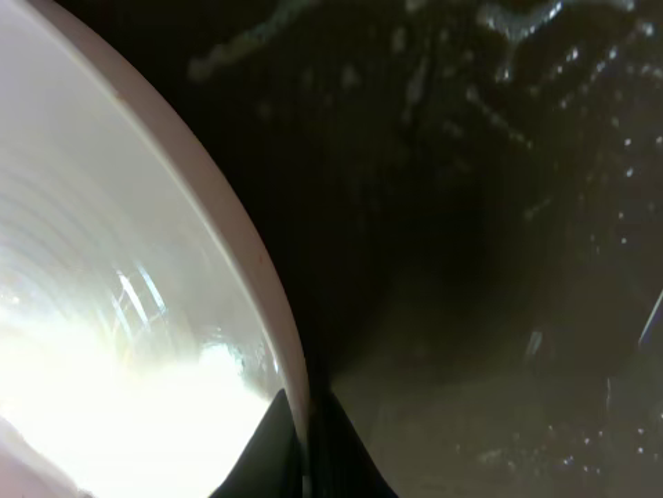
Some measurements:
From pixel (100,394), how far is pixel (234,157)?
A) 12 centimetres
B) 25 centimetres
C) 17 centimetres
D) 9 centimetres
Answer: D
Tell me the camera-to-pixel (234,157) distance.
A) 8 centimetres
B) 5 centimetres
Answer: A
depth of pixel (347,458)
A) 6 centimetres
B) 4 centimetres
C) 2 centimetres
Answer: A
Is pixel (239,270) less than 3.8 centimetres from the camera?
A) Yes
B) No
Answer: B
